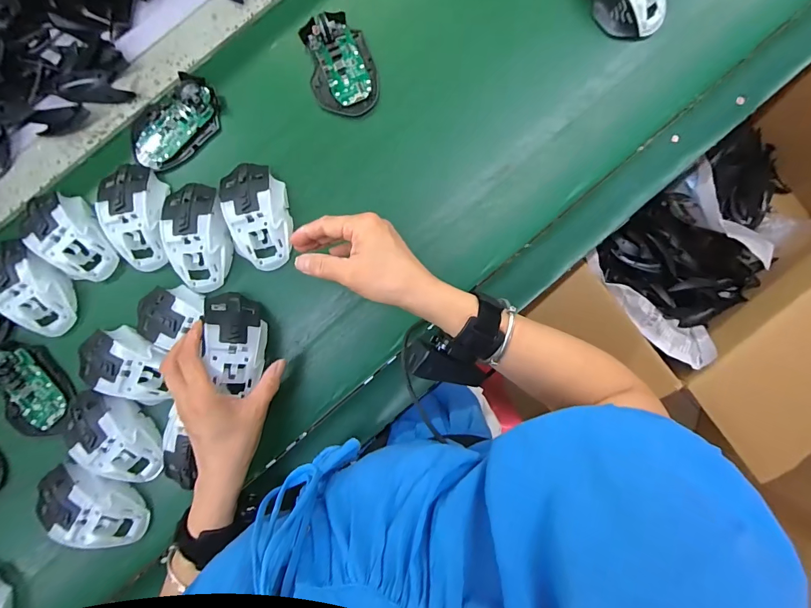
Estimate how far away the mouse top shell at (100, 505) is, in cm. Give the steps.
Endpoints: (36, 512), (151, 512)
True size ≈ 12.1 cm
Size in the image = 151 - 36 = 115 px
Focal length ≈ 400 px
Distance from the camera = focal length × true size / size in the image = 400 × 12.1 / 115 = 42.1 cm
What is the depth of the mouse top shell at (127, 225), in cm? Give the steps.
Endpoints: (135, 164), (135, 269)
True size ≈ 11.5 cm
Size in the image = 269 - 164 = 105 px
Distance from the camera = focal length × true size / size in the image = 400 × 11.5 / 105 = 43.8 cm
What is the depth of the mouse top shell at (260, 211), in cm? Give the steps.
Endpoints: (246, 163), (268, 271)
True size ≈ 12.0 cm
Size in the image = √((268 - 246)² + (271 - 163)²) = 110 px
Distance from the camera = focal length × true size / size in the image = 400 × 12.0 / 110 = 43.6 cm
